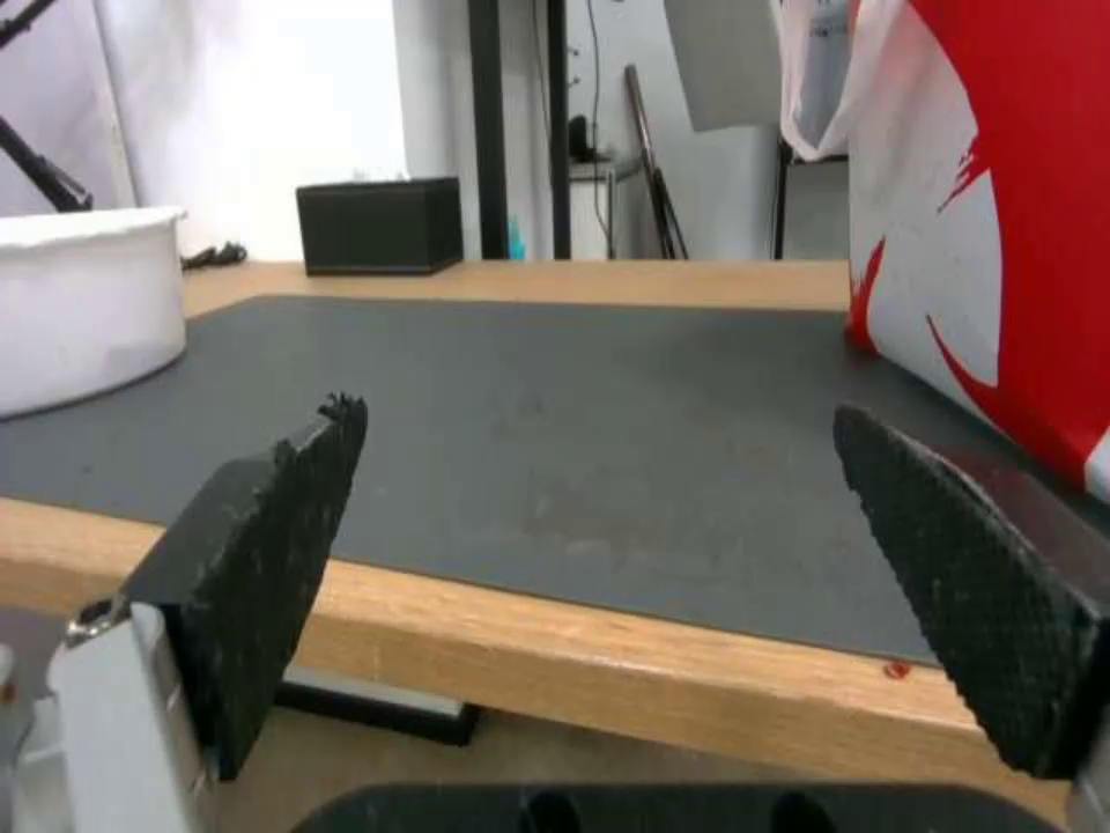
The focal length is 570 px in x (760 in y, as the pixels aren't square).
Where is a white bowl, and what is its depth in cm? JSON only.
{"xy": [90, 281], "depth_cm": 40.6}
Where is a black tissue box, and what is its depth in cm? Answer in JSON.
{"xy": [360, 227], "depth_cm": 78.9}
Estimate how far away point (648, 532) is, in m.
0.27
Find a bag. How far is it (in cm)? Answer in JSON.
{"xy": [969, 113], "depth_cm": 25.0}
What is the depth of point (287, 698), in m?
1.25
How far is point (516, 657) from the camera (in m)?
0.23
